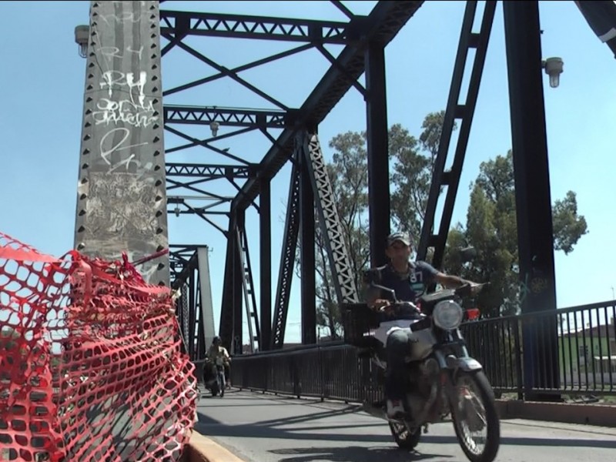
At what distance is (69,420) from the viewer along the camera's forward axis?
3889mm

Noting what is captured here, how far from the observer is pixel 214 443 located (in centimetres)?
504

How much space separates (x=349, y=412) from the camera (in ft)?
32.8

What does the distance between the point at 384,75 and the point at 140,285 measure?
9.42 m

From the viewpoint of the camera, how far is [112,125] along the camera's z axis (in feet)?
18.8

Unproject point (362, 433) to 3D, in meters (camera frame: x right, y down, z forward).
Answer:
(0.50, 1.86, 6.80)

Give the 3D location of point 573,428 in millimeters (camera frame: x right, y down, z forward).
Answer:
(2380, 1772, 6613)

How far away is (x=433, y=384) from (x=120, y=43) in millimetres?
3699

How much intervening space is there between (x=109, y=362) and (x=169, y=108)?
14989mm

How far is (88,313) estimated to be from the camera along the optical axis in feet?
13.8

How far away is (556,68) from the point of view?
32.4ft

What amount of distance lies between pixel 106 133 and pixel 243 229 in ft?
74.4

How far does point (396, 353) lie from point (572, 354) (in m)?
3.40

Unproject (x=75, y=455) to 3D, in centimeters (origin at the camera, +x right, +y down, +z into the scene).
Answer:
(-122, 118, 387)

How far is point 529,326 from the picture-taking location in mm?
8023

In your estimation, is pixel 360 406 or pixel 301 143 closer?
pixel 360 406

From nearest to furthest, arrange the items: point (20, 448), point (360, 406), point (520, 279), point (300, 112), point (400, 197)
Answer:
point (20, 448) → point (520, 279) → point (360, 406) → point (300, 112) → point (400, 197)

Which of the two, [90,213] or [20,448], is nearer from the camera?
[20,448]

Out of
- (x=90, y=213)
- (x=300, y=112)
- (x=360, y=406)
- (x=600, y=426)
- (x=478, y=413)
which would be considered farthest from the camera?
(x=300, y=112)

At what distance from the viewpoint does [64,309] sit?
13.3 feet

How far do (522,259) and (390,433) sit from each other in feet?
9.82

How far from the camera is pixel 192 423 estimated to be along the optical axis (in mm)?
4684

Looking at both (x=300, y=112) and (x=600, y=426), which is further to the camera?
(x=300, y=112)
